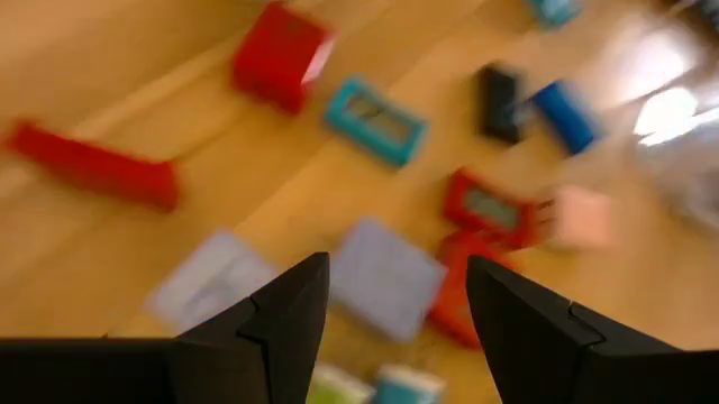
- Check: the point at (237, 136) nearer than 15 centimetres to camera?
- no
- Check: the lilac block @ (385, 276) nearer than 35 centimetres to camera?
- yes
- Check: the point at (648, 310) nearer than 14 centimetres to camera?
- no
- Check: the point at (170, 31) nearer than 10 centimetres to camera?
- no
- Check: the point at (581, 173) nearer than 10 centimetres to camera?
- no
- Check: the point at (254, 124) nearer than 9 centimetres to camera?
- no
